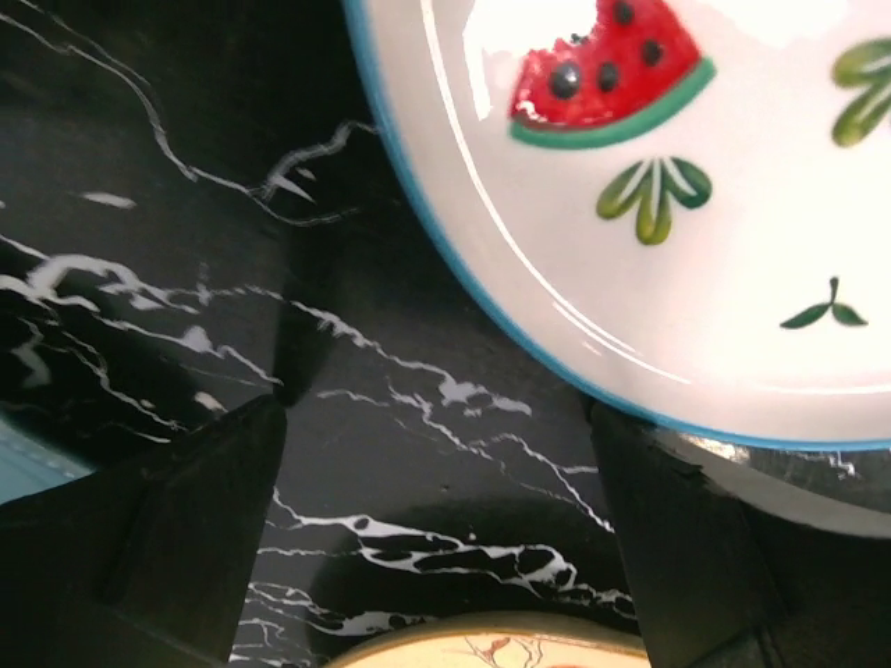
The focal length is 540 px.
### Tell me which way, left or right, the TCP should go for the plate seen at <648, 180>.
right

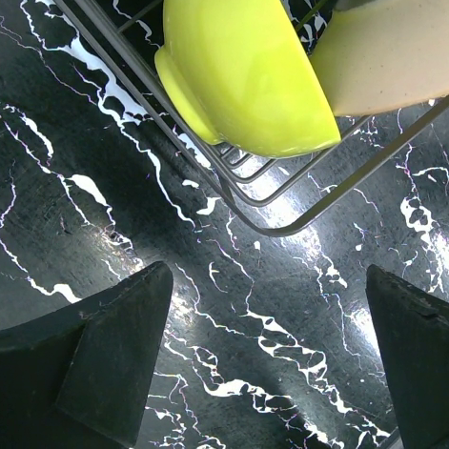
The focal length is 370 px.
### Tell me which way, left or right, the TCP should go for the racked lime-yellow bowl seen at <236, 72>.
left

